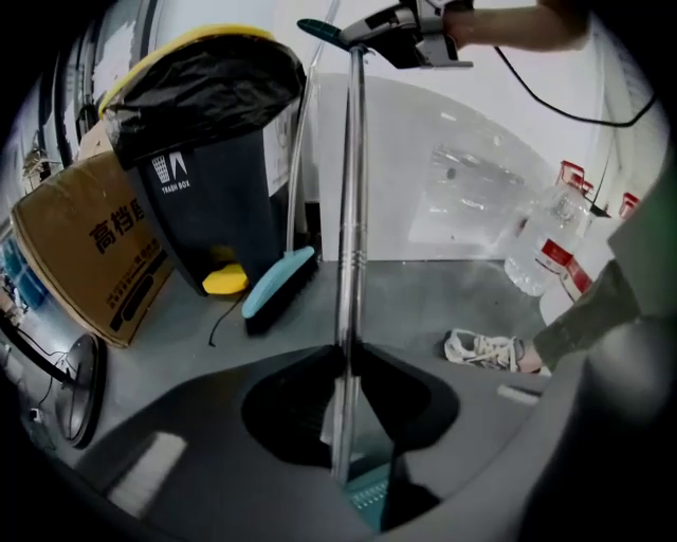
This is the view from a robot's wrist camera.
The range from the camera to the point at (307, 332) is 34.3 cm.
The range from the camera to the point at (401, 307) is 40.1 cm.
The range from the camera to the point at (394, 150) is 31.6 cm.
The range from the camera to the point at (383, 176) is 36.2 cm.
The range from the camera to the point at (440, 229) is 48.6 cm.
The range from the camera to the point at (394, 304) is 41.0 cm.
